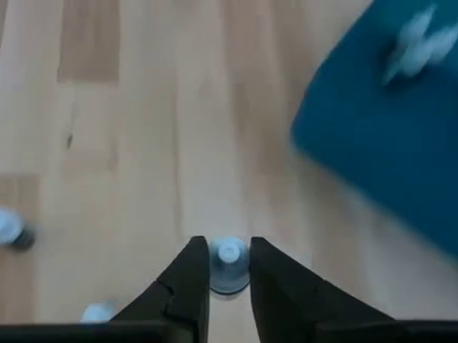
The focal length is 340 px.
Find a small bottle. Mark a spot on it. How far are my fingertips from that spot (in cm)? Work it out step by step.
Where the fingertips would meet: at (227, 250), depth ~ 10.9 cm
Small bottle: at (5, 230), depth ~ 18.4 cm
Forward = object depth - fingertip depth = 18.4 - 10.9 = 7.5 cm
Right of the fingertips ~ -11.2 cm
Down from the fingertips ~ 0.3 cm
Straight-line distance = sqrt(forward**2 + right**2 + down**2) = sqrt(7.5**2 + (-11.2)**2 + 0.3**2) = 13.5 cm
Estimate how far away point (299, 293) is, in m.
0.07
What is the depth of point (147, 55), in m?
0.28
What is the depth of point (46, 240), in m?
0.22
